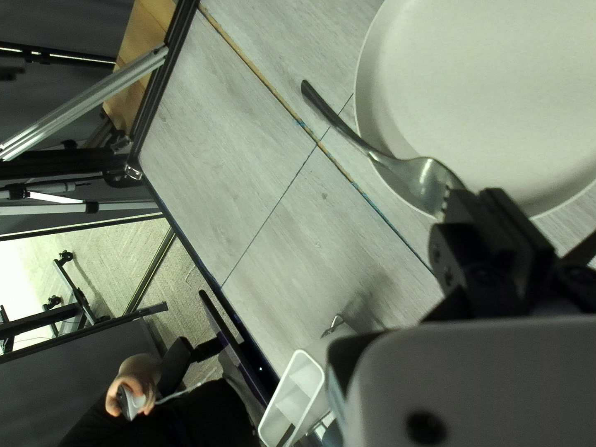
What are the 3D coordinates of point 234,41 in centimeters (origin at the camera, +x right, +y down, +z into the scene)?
(-8.5, -24.7, 60.6)

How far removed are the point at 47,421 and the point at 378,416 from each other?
7.852ft

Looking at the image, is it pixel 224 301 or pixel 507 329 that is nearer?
pixel 507 329

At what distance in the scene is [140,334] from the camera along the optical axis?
2454 mm

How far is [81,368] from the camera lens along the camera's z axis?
2.199 m

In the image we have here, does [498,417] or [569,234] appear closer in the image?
[498,417]

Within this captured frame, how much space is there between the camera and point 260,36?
1.885 ft

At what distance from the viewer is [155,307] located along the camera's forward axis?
251.2cm

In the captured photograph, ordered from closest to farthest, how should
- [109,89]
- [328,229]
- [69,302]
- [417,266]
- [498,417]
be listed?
[498,417], [417,266], [328,229], [109,89], [69,302]

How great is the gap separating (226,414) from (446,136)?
942 mm

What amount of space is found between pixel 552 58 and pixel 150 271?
7.986ft

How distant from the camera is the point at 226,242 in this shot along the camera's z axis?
68.8cm

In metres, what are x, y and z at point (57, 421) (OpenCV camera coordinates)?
(-1.083, 0.895, 2.021)

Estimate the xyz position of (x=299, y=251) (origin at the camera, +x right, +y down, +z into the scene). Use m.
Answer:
(0.002, 0.037, 0.592)

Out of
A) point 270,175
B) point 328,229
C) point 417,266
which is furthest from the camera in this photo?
point 270,175

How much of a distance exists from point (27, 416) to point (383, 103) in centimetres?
219.5

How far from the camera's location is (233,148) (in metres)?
0.644

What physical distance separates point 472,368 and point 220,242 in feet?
2.095

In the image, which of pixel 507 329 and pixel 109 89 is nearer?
pixel 507 329

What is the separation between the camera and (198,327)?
2.307 m

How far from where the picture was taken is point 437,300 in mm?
476

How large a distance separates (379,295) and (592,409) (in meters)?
0.459

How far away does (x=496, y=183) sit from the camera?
41.4 cm
